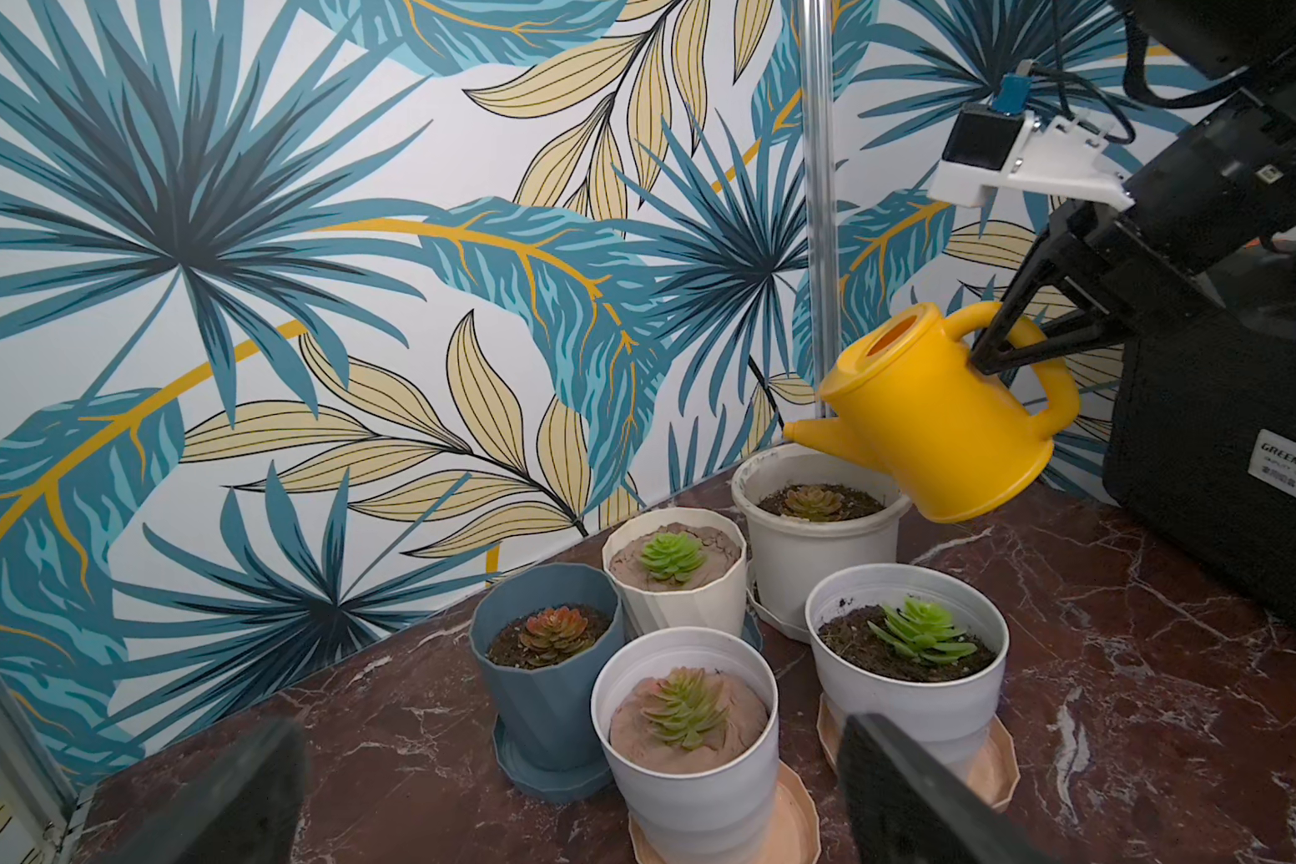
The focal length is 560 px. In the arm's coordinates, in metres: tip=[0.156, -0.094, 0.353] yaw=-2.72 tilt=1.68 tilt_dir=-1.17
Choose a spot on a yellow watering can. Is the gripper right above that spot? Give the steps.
Yellow watering can: at (933, 425)
Spot straight below the gripper: below the image
Offset right in the image ≈ 0.230 m
Offset up in the image ≈ 0.277 m
Image right, in the arm's axes = (cos(yaw), sin(yaw)) = (cos(-2.72), sin(-2.72)) = (-0.912, -0.409)
Image up, in the arm's axes = (-sin(yaw), cos(yaw)) = (0.409, -0.912)
Move = offset right × image right + offset up × image up = 0.230 × (-0.912, -0.409) + 0.277 × (0.409, -0.912) = (-0.096, -0.347) m
New position = tip + move = (0.156, -0.094) + (-0.096, -0.347) = (0.060, -0.441) m
Length of the move = √((-0.096)² + (-0.347)²) = 0.360 m
Lined up (within 0.02 m)? 0.360 ≥ 0.02, so no
